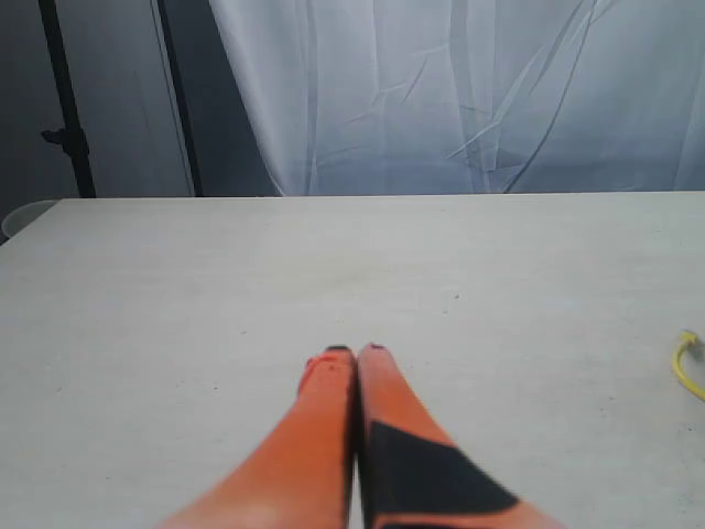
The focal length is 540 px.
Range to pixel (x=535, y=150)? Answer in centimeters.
73.7 cm, roughly.
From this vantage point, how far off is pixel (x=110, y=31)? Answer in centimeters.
Depth: 90.2 cm.
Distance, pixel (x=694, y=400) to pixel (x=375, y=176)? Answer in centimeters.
They're about 48.8 cm apart.
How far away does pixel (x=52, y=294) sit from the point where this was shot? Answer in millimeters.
I'd estimate 511 mm.
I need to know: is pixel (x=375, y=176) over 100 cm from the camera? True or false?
False
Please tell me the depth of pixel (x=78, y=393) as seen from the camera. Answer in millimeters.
I'd say 394 mm.
